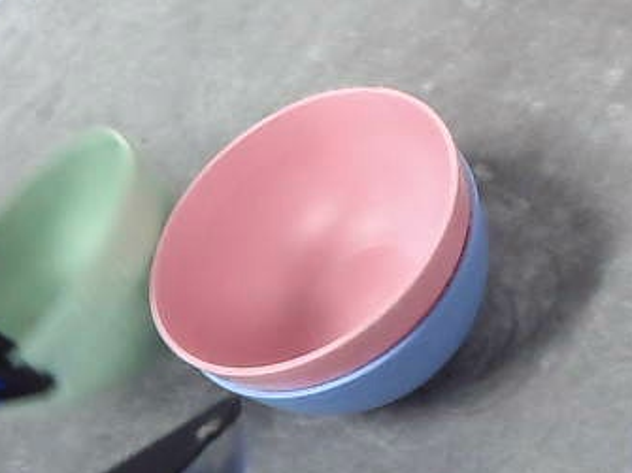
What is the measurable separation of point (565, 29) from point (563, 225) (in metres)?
0.139

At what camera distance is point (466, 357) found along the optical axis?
0.390 m

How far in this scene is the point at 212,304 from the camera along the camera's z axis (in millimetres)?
394

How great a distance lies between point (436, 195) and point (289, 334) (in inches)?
3.84

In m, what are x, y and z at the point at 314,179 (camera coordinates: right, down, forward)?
(-0.001, -0.028, 0.421)

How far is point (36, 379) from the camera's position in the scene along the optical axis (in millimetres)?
396

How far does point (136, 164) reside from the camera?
0.432m

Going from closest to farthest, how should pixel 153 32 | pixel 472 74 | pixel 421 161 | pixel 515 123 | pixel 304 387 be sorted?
pixel 304 387, pixel 421 161, pixel 515 123, pixel 472 74, pixel 153 32

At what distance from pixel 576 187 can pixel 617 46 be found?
96 mm

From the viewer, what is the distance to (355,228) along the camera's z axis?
427 millimetres

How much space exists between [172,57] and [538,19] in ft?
0.941

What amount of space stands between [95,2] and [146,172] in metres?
0.379

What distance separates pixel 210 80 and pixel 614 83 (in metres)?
0.293

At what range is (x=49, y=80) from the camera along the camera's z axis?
0.720 meters

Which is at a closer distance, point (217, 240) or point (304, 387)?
point (304, 387)

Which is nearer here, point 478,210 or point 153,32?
point 478,210

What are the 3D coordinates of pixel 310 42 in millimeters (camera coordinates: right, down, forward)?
(-3, -132, 589)

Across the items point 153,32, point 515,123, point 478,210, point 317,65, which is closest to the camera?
point 478,210

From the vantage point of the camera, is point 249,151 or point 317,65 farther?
point 317,65

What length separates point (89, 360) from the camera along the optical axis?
40.9cm

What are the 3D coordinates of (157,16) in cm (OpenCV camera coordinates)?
(-12.2, -17.4, 70.2)

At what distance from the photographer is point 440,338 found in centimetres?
32.1

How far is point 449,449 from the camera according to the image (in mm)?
368
